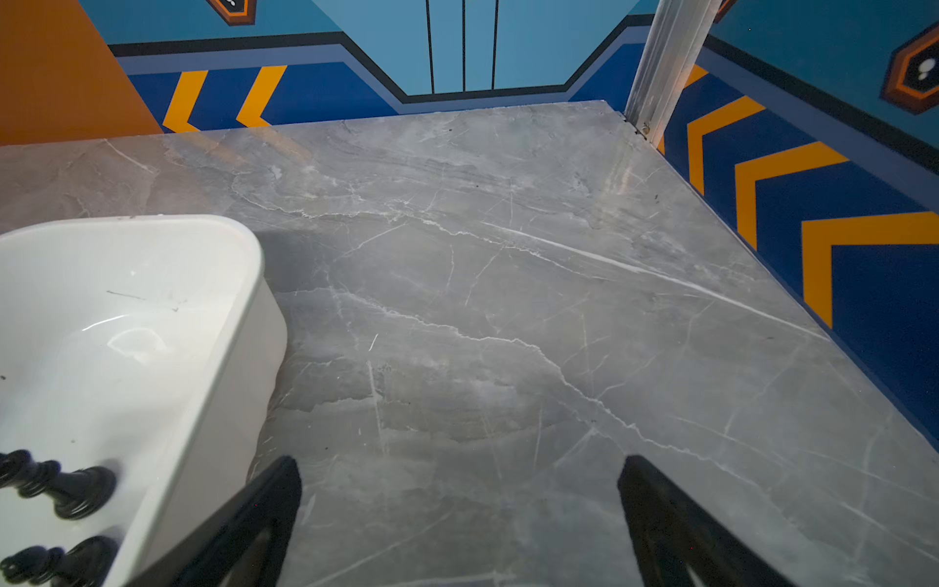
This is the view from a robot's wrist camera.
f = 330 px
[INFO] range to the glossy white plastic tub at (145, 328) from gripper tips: 0.23 metres.
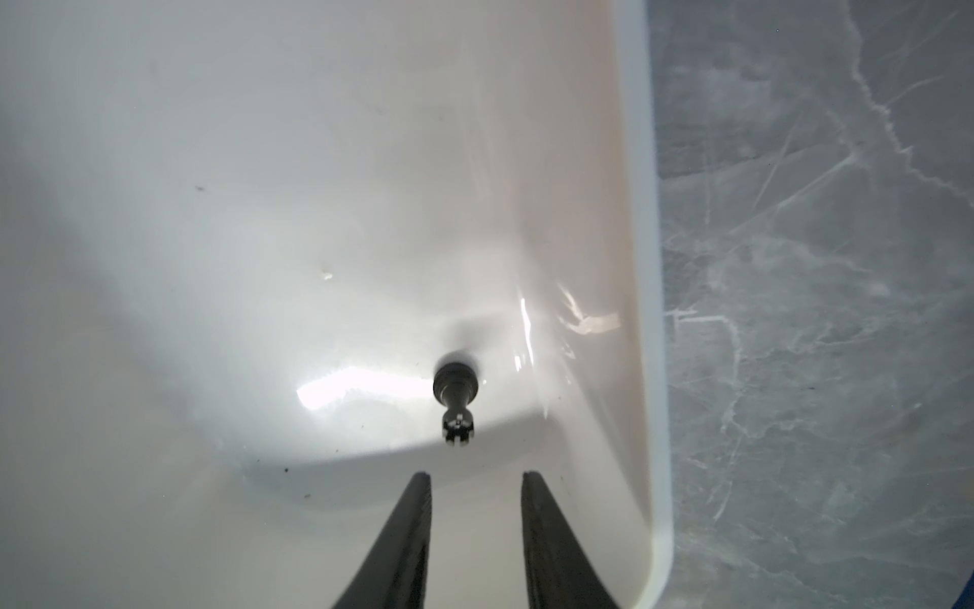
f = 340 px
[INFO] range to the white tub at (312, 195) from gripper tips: 0.10 metres.
